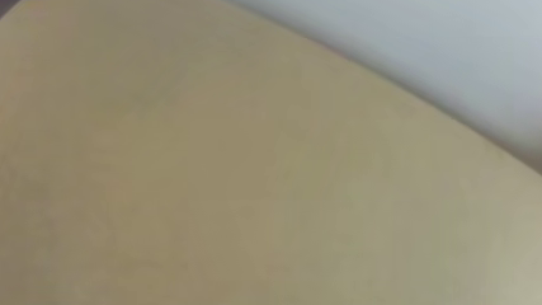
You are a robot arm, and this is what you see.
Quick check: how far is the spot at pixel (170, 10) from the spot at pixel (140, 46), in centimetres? 7.0 cm.
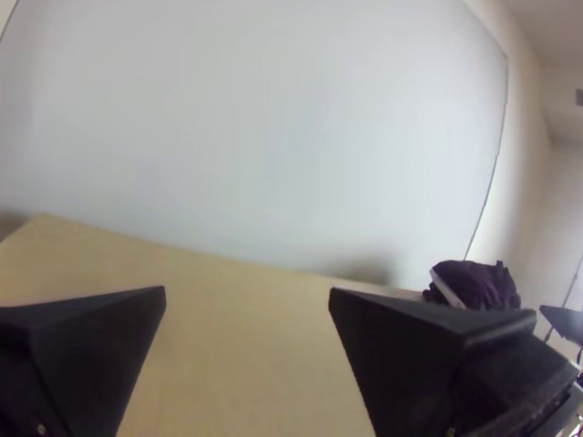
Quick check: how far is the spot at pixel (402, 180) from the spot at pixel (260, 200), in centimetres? 47.4 cm.
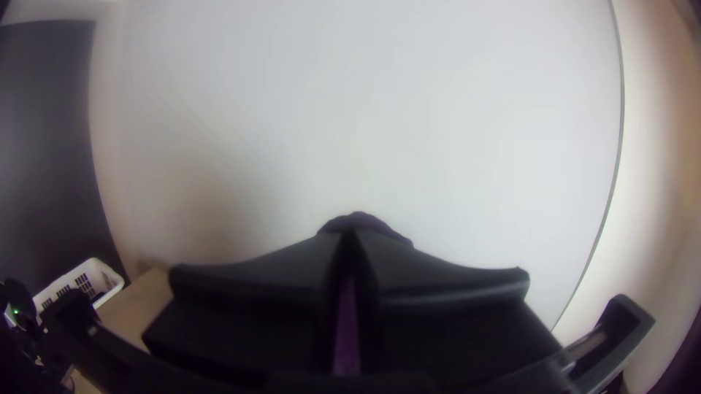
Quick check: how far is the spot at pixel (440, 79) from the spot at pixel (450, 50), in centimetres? 6.8 cm.
